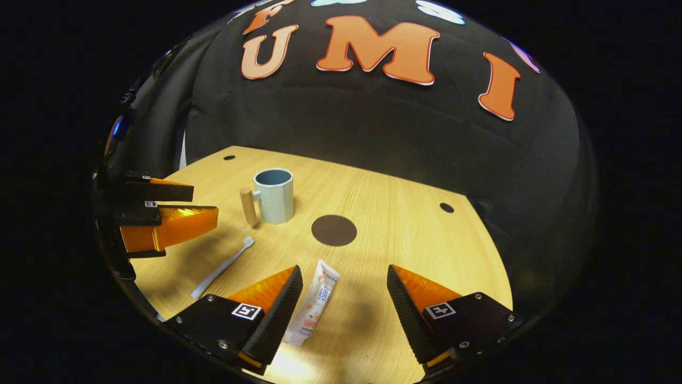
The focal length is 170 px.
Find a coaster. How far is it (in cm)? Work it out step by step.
Position in the image: (334, 230)
Edge pixels: (311, 230), (356, 230)
Size in pixels = 356 - 311 = 45 px
True size ~ 8.7 cm
Distance = focal length * true size / size in pixels = 170 * 8.7 / 45 = 32.9 cm
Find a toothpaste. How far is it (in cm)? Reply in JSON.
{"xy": [313, 303], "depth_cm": 17.3}
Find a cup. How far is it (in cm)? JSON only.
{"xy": [273, 194], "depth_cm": 27.5}
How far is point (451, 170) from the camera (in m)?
0.494
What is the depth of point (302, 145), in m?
0.608
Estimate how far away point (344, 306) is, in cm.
19.1
